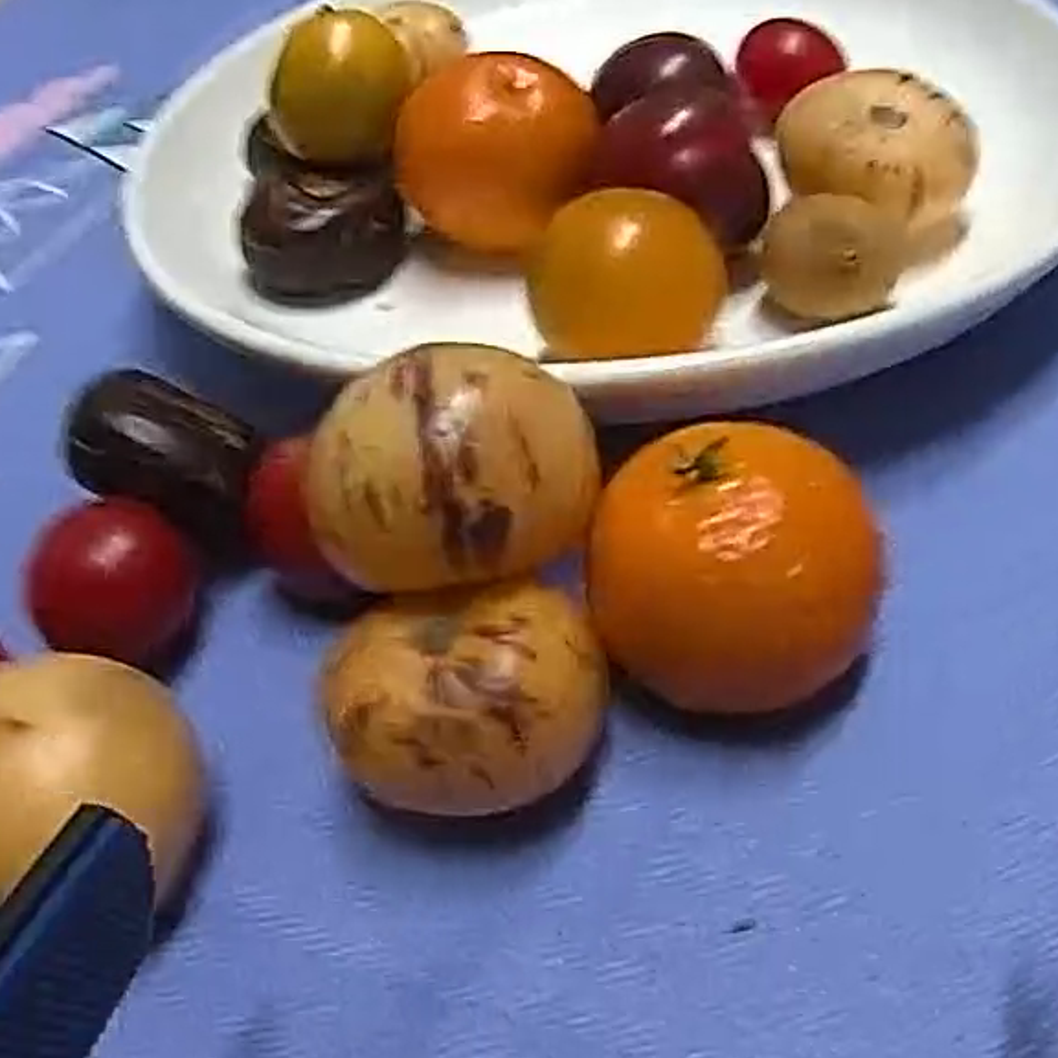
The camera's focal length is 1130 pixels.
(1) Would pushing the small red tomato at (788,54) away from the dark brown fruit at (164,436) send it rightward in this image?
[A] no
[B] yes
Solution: [B]
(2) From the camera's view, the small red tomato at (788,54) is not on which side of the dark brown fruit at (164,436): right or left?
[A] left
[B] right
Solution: [A]
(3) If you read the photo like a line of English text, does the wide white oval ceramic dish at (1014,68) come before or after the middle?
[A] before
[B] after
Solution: [B]
